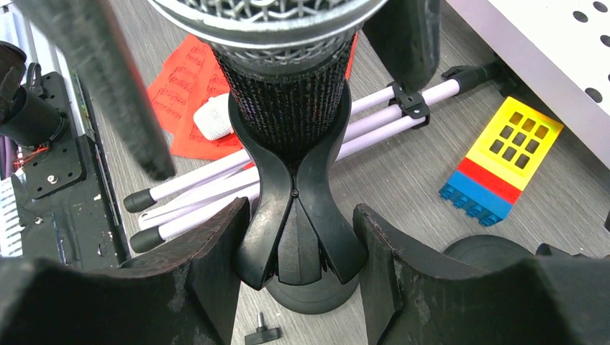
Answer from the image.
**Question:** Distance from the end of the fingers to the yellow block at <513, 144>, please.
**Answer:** 29.1 centimeters

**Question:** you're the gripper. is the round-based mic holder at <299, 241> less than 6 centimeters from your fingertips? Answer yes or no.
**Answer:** Yes

